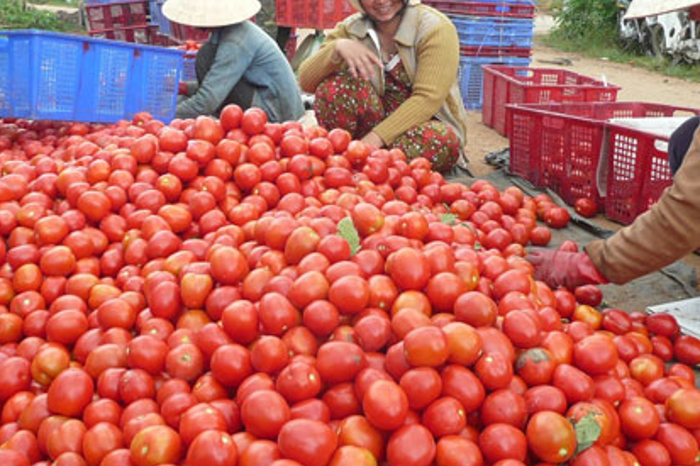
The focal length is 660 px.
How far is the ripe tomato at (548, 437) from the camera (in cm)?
163.8
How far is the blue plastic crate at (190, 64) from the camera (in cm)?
663.9
